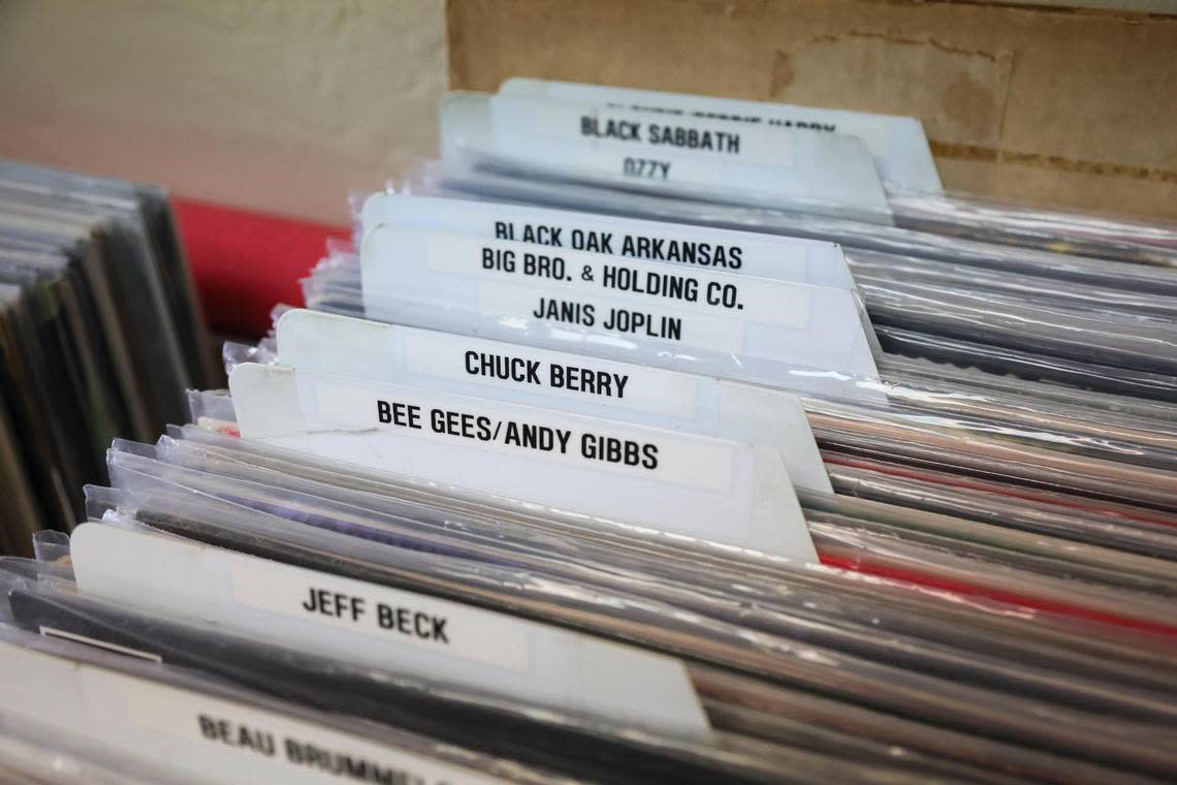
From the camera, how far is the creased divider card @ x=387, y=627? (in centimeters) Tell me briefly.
The creased divider card @ x=387, y=627 sits about 37.7cm away.
